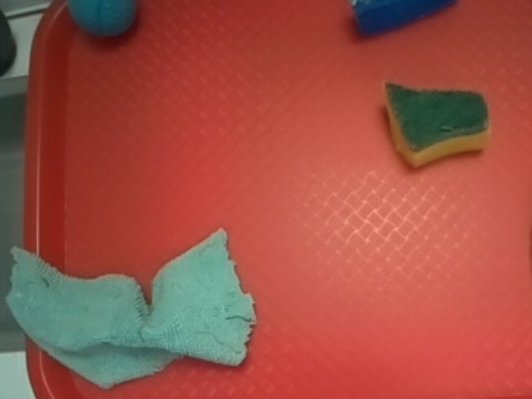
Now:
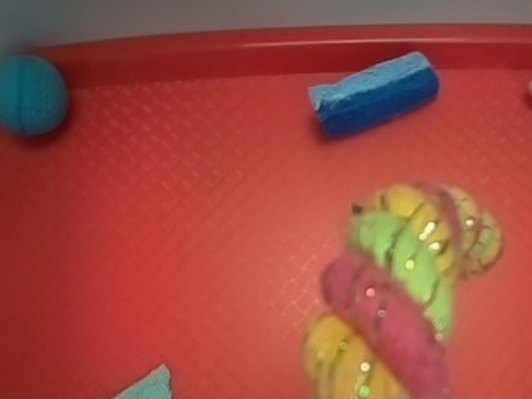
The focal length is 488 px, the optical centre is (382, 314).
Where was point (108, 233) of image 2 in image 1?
[173, 119]
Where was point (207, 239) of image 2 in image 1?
[257, 123]
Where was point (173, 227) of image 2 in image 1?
[228, 113]
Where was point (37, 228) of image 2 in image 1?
[111, 116]
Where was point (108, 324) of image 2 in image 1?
[173, 195]
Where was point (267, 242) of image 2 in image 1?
[310, 125]
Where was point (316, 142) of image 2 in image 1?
[351, 40]
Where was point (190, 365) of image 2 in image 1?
[244, 230]
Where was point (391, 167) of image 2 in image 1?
[417, 60]
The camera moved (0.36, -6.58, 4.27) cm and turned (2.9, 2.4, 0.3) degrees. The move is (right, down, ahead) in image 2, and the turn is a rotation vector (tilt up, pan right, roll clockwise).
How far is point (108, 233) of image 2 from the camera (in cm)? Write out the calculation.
Same point in image 1: (173, 119)
Lens distortion: too large to triangulate
Depth ≈ 26.8 cm
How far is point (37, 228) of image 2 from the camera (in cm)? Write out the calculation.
Same point in image 1: (111, 116)
Lens distortion: too large to triangulate
Depth ≈ 26.7 cm
